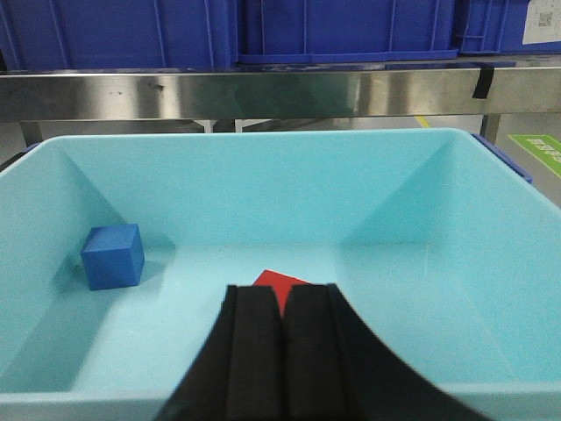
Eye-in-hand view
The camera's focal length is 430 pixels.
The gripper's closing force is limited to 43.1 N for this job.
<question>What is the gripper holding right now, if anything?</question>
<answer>Nothing that can be seen</answer>
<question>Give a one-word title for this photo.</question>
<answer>Sorting</answer>
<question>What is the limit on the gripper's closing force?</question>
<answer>The closing force is limited to 43.1 N.</answer>
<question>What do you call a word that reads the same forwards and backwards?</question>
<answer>A word that reads the same in both directions is called a palindrome.</answer>
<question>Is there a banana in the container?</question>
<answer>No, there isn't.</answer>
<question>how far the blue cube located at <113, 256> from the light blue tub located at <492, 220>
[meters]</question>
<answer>0.255 meters</answer>
